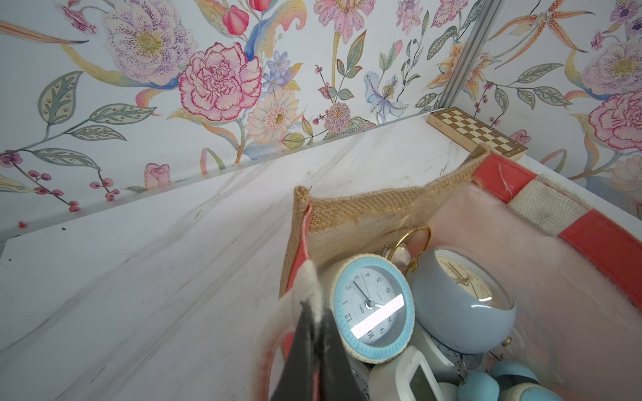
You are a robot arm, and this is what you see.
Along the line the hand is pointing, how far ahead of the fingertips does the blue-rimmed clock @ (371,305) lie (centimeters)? 7.0
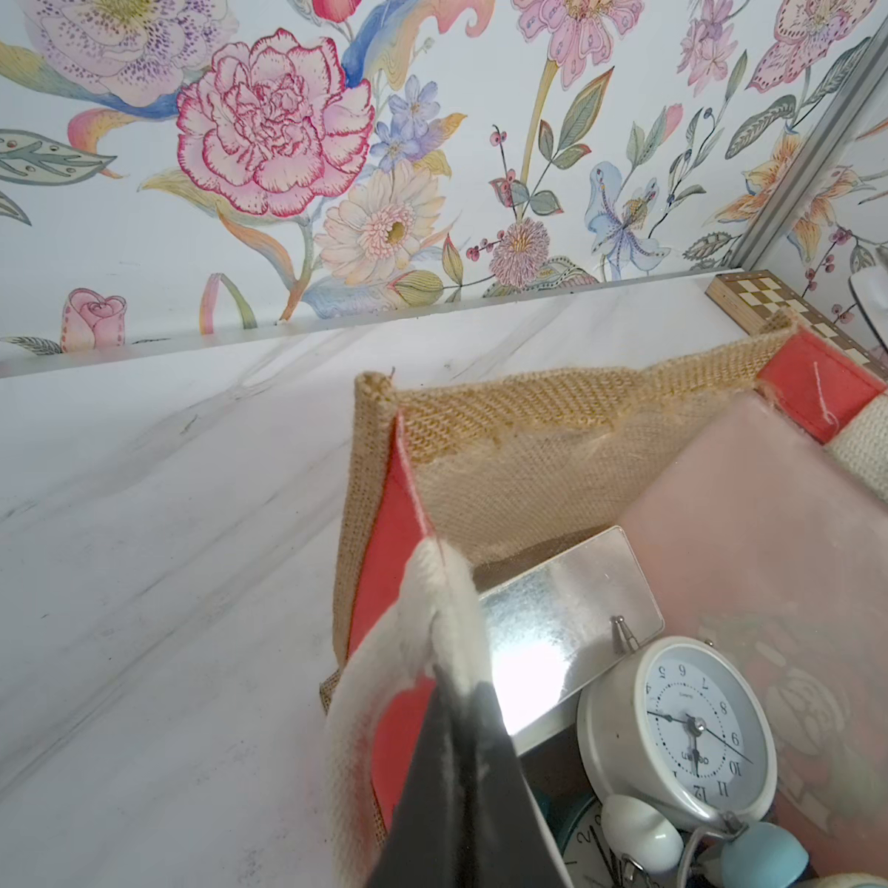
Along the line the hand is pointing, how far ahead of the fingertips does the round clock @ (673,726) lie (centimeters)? 7.5
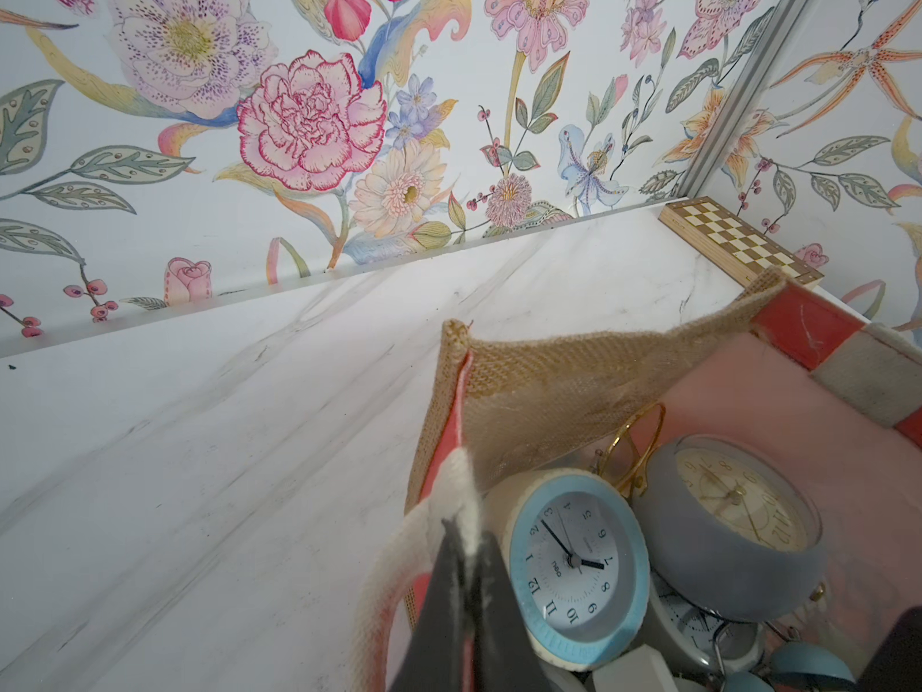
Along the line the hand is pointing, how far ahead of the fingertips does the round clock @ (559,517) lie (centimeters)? 7.0
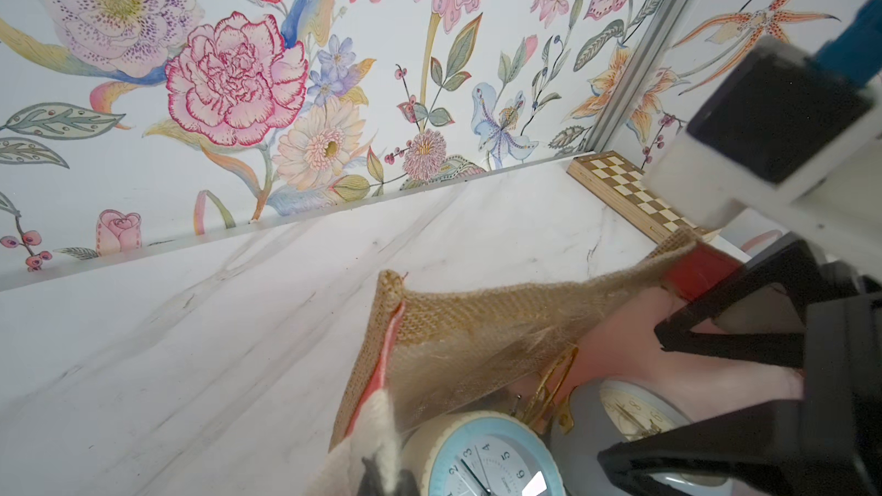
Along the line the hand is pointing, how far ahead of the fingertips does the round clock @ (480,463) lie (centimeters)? 6.9
